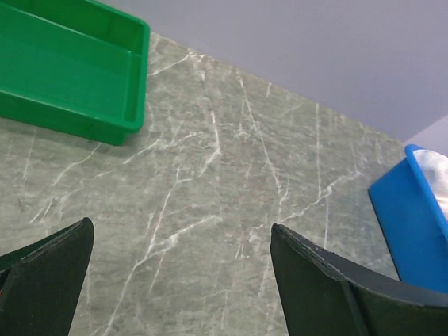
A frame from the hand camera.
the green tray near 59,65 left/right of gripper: Left.
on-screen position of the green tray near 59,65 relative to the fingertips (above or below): Above.
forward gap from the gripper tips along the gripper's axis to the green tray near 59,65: 37.4 centimeters.
